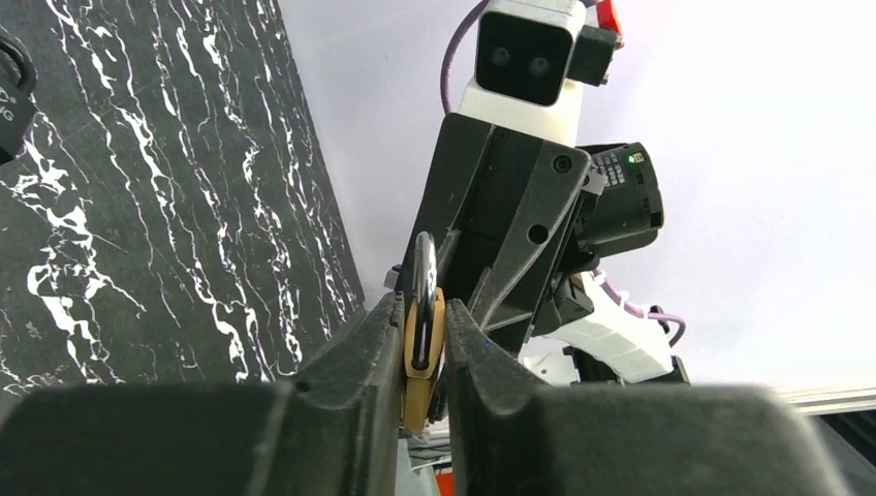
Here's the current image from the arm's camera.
How far does the black padlock lie from the point of view of this shot? Reply in plain English.
28.7 cm or so.
How far should the hand move laterally to line up with the black padlock? Reply in plain English.
Should be 26.2 cm left.
